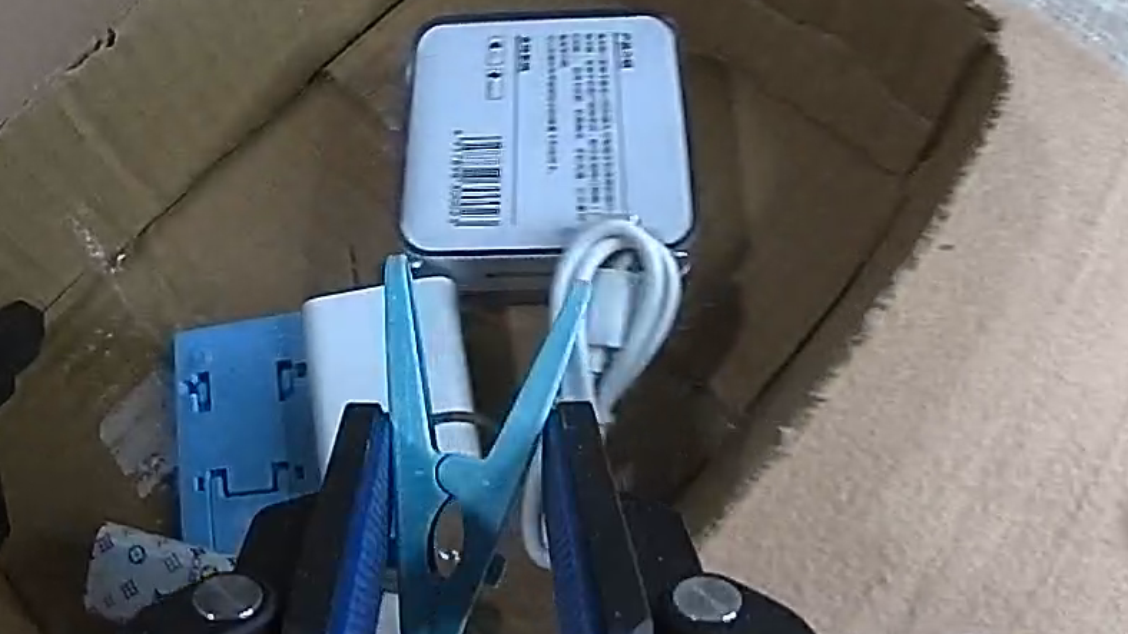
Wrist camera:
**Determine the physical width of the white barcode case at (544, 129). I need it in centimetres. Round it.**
7 centimeters

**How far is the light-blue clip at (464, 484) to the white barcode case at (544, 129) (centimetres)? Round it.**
11 centimeters

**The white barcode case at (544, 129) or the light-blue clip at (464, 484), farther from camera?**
the white barcode case

